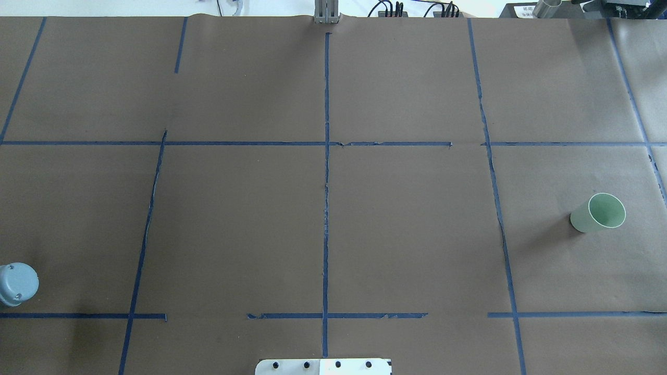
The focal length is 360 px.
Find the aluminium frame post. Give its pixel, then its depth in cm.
(326, 11), 99.2 cm
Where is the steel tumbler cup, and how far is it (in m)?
(542, 10), 1.080 m
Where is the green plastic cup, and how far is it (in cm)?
(603, 211), 80.2 cm
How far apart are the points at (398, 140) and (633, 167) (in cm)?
57.7
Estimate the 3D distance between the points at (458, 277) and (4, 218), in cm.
102.7
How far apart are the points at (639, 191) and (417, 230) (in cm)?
54.5
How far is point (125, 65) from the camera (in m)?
0.973
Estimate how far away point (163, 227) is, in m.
0.821
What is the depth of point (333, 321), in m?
0.756
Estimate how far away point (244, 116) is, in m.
0.924
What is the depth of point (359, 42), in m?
1.010
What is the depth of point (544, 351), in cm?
73.6
